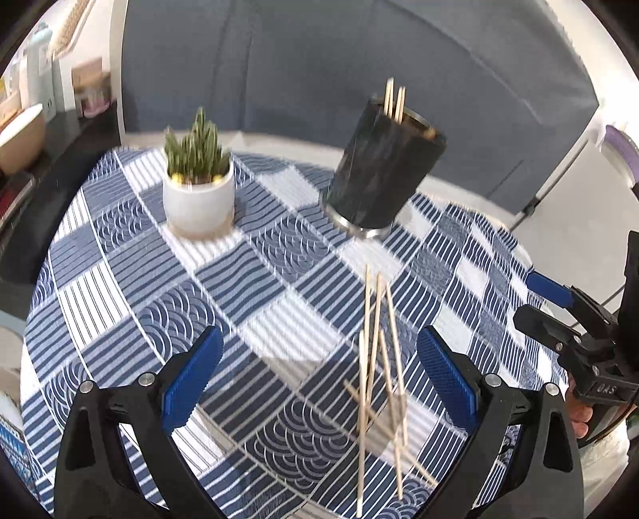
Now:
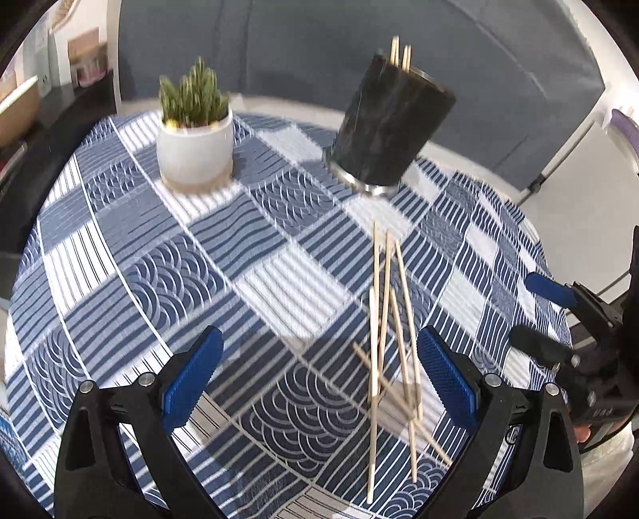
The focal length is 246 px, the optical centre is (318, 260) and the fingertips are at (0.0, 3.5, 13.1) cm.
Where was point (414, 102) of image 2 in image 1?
[405, 152]
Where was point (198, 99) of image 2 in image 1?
[201, 155]
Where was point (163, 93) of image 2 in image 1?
[168, 148]
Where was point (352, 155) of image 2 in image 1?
[347, 199]
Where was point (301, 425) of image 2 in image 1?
[298, 450]
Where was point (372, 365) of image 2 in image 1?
[361, 399]
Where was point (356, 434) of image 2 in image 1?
[346, 458]
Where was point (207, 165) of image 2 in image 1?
[211, 216]
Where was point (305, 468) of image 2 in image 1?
[301, 486]
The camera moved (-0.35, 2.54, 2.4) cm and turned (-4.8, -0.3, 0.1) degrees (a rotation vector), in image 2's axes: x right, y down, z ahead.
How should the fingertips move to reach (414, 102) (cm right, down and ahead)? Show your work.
In image 1: (405, 152)
Lens distortion: too large to triangulate
Depth ≈ 19.4 cm
Right of the camera ≈ 9.6 cm
Down from the camera ≈ -15.6 cm
From the fingertips = (right, down, depth) − fingertips = (9.6, -15.6, 19.4) − (0.0, 3.5, 13.1) = (9.6, -19.1, 6.3) cm
If I closed now, would that point be between the fingertips? no
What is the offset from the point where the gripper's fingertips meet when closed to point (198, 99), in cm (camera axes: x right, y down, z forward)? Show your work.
In image 1: (201, 155)
Lens distortion: too large to triangulate
Depth ≈ 15.5 cm
Right of the camera ≈ -10.0 cm
Down from the camera ≈ -13.5 cm
From the fingertips = (right, down, depth) − fingertips = (-10.0, -13.5, 15.5) − (0.0, 3.5, 13.1) = (-10.0, -17.0, 2.4) cm
If I closed now, would that point be between the fingertips? no
